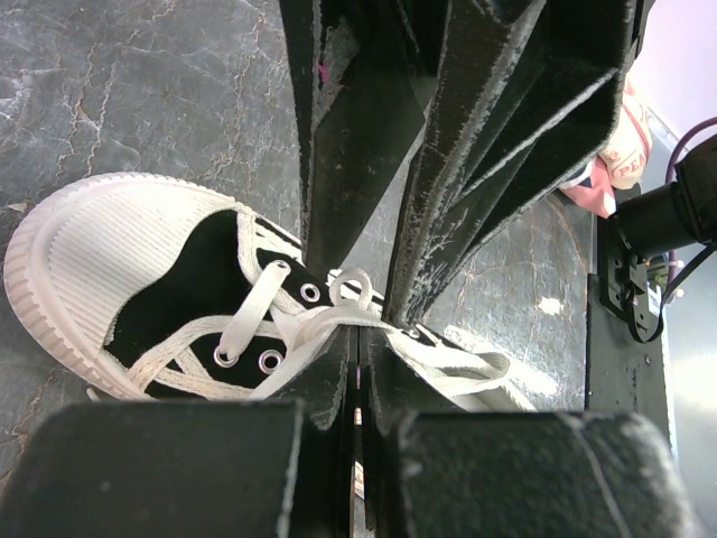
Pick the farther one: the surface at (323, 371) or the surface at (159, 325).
The surface at (159, 325).
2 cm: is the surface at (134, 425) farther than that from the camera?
Yes.
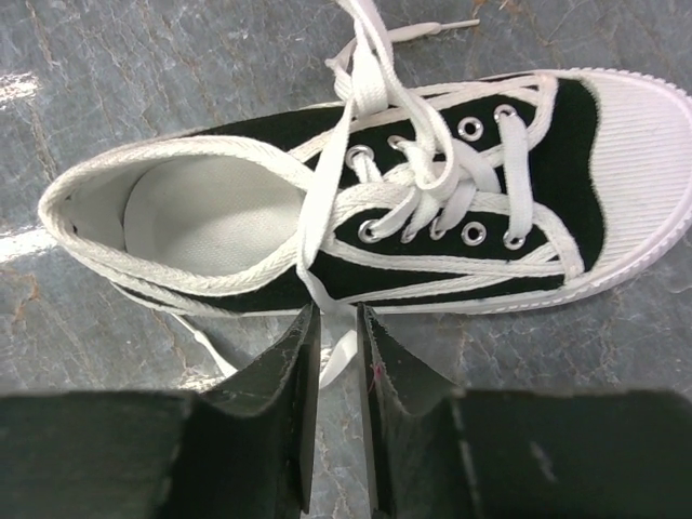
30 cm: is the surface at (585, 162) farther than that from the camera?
No.
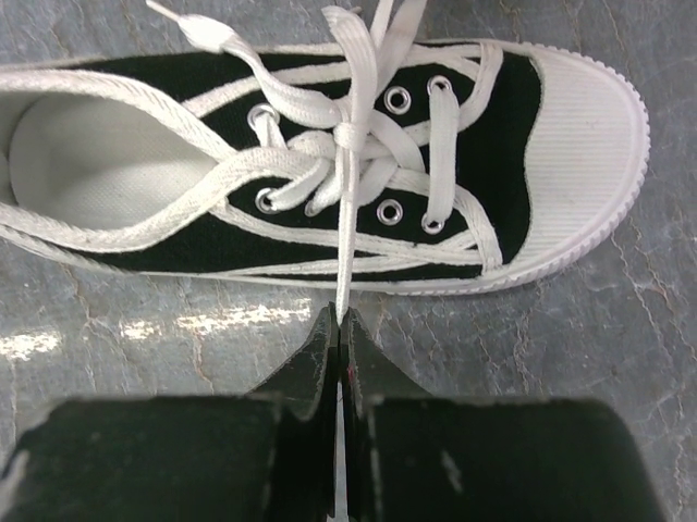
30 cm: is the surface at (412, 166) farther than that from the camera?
No.
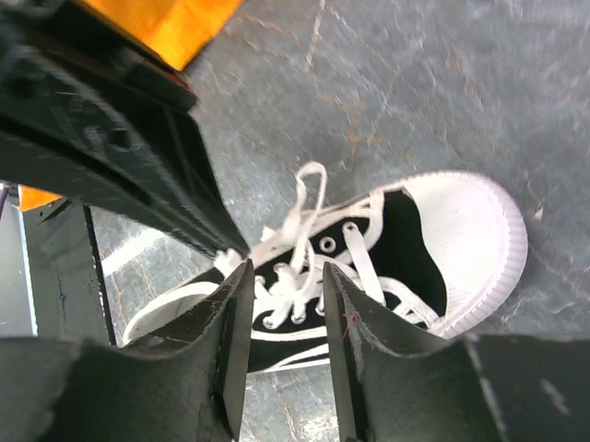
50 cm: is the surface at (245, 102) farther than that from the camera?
No.
